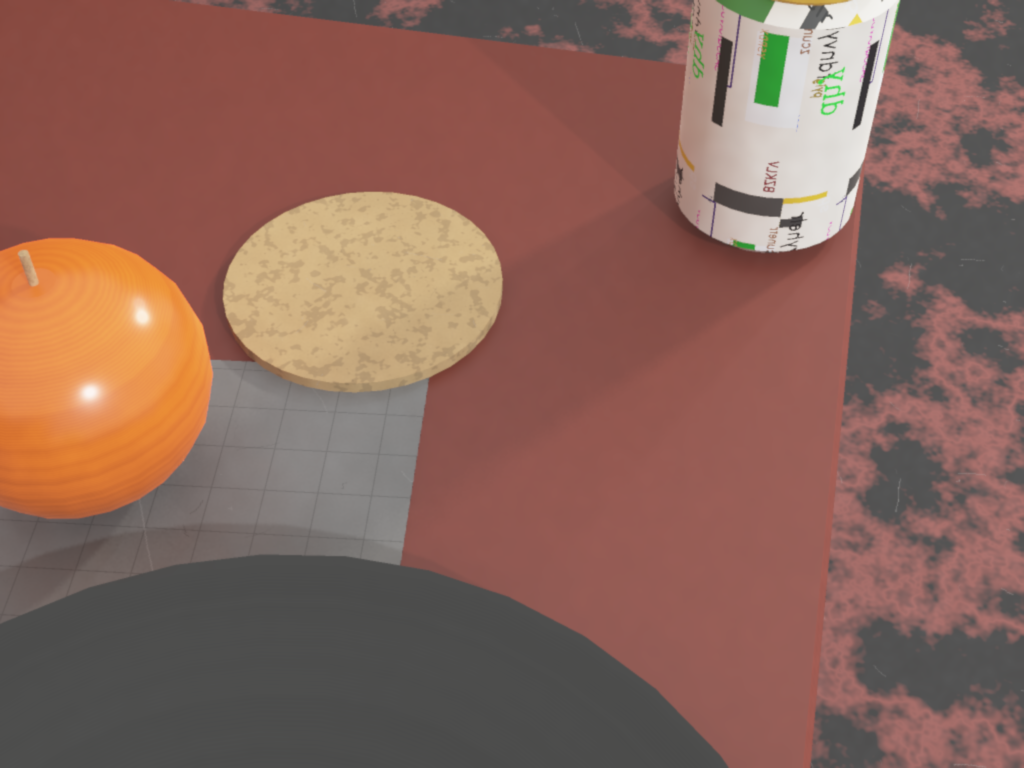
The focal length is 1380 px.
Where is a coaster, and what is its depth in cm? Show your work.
Position in the image: (363, 291)
Opposite edges: (224, 292), (501, 292)
Span in pixels = 501 - 224 = 277 px
Real span ≈ 9.0 cm
Distance = focal length × real span / span in pixels = 1380 × 9.0 / 277 = 44.8 cm
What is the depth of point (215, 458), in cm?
40.6
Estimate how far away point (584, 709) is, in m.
0.329
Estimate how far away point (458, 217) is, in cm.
47.2
